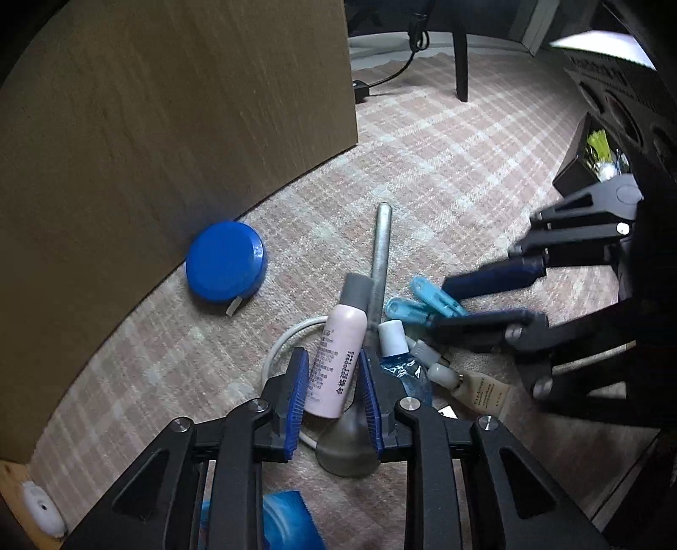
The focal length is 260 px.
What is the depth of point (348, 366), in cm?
11.4
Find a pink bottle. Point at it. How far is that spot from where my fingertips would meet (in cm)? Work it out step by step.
Where the fingertips would meet: pixel (333, 354), depth ~ 13.1 cm
Pink bottle: pixel (344, 331), depth ~ 11.6 cm
Ahead = object depth - fingertip depth = 11.6 - 13.1 = -1.5 cm
Right of the fingertips ~ 0.5 cm
Down from the fingertips ~ -1.5 cm
Distance = sqrt(ahead**2 + right**2 + down**2) = sqrt((-1.5)**2 + 0.5**2 + (-1.5)**2) = 2.2 cm
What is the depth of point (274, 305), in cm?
14.3
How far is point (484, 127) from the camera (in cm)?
20.0
